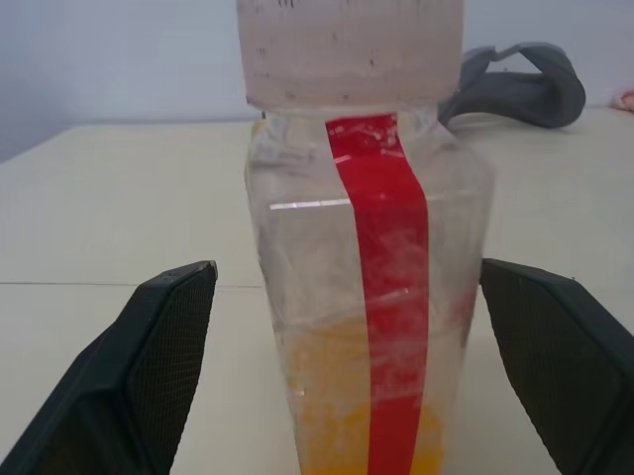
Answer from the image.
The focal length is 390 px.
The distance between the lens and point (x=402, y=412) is 8.1 cm.
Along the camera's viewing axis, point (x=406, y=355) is 7.7 cm out.
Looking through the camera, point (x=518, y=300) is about 7.9 cm away.
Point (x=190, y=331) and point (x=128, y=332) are 1.7 cm apart.
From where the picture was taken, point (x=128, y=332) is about 6.2 cm away.
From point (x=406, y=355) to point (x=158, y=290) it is 4.9 cm.
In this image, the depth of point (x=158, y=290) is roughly 7.2 cm.
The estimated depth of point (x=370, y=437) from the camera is 8.3 cm.
